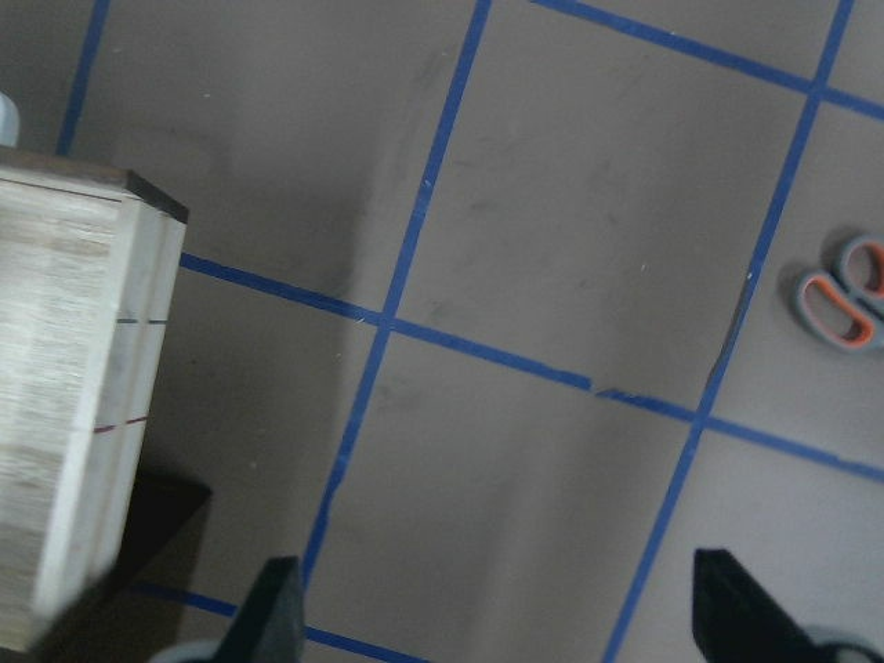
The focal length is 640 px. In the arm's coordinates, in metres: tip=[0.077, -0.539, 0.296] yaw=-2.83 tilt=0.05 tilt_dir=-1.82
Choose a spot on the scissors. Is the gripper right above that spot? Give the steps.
Scissors: pixel (854, 296)
Spot straight below the gripper: (454, 390)
Error right in the image ≈ 0.284 m
Error up in the image ≈ 0.059 m
Image right, in the arm's axes = (cos(yaw), sin(yaw)) = (cos(-2.83), sin(-2.83)) = (-0.952, -0.307)
Image up, in the arm's axes = (-sin(yaw), cos(yaw)) = (0.307, -0.952)
Move = error right × image right + error up × image up = 0.284 × (-0.952, -0.307) + 0.059 × (0.307, -0.952) = (-0.252, -0.143) m
Goal = tip + move = (0.077, -0.539) + (-0.252, -0.143) = (-0.175, -0.682) m
Length of the move = √((-0.252)² + (-0.143)²) = 0.290 m
Lined up (within 0.02 m)? 0.290 ≥ 0.02, so no
